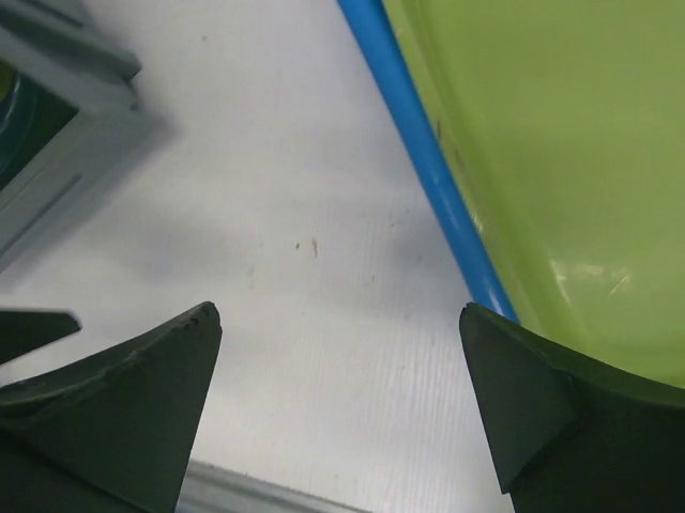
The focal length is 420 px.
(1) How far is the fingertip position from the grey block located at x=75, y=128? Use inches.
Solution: 11.4 in
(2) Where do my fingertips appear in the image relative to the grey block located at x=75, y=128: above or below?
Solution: below
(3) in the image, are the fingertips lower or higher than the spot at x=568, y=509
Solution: higher
